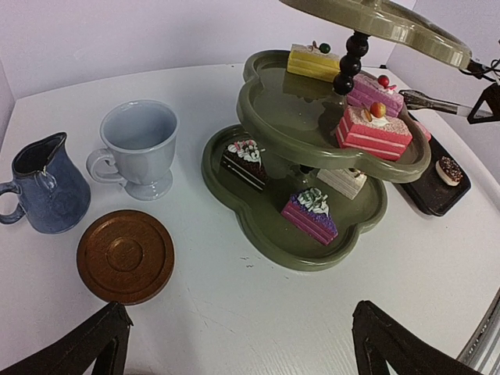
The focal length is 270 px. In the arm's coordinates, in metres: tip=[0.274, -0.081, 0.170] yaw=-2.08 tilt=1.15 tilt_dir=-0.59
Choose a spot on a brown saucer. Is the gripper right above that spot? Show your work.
Brown saucer: pixel (125, 255)
Going straight down, the gripper lands at: (210, 349)
Error right in the picture ~ -0.098 m
Error up in the picture ~ 0.087 m
Picture right, in the arm's axes = (cos(yaw), sin(yaw)) = (cos(-2.08), sin(-2.08)) = (-0.487, -0.873)
Picture up, in the arm's axes = (-sin(yaw), cos(yaw)) = (0.873, -0.487)
Move = error right * picture right + error up * picture up = -0.098 * (-0.487, -0.873) + 0.087 * (0.873, -0.487) = (0.124, 0.043) m
Target = tip + move = (0.274, -0.081) + (0.124, 0.043) = (0.398, -0.038) m
Distance to move = sqrt(0.124**2 + 0.043**2) = 0.131 m
Lined up (within 0.02 m)? 0.131 >= 0.02, so no
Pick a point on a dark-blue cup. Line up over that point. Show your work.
Dark-blue cup: pixel (43, 187)
Going straight down, the gripper lands at: (210, 349)
Error right in the picture ~ -0.192 m
Error up in the picture ~ 0.120 m
Picture right, in the arm's axes = (cos(yaw), sin(yaw)) = (cos(-2.08), sin(-2.08)) = (-0.487, -0.873)
Picture up, in the arm's axes = (-sin(yaw), cos(yaw)) = (0.873, -0.487)
Move = error right * picture right + error up * picture up = -0.192 * (-0.487, -0.873) + 0.120 * (0.873, -0.487) = (0.198, 0.109) m
Target = tip + move = (0.274, -0.081) + (0.198, 0.109) = (0.472, 0.028) m
Distance to move = sqrt(0.198**2 + 0.109**2) = 0.226 m
Already lined up (within 0.02 m)? 0.226 >= 0.02, so no
